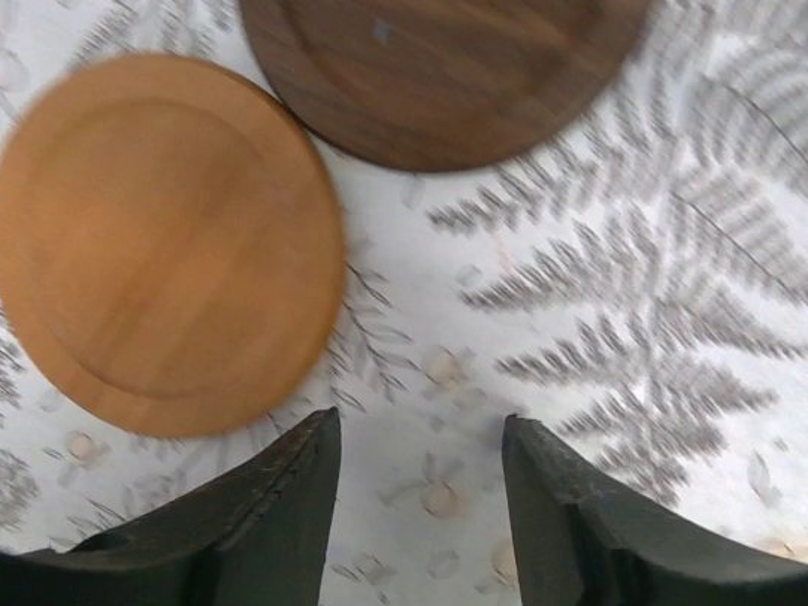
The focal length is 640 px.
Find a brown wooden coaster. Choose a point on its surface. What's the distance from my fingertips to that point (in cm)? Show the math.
Where the fingertips would meet: at (419, 434), depth ≈ 14.9 cm
Brown wooden coaster: at (163, 223), depth ≈ 15.0 cm
Forward = object depth - fingertip depth = 15.0 - 14.9 = 0.1 cm
Right of the fingertips ≈ -6.0 cm
Down from the fingertips ≈ -4.9 cm
Distance = √(forward² + right² + down²) = √(0.1² + (-6.0)² + (-4.9)²) = 7.7 cm
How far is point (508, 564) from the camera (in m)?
0.160
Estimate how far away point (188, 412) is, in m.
0.157
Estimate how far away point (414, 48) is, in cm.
13.5
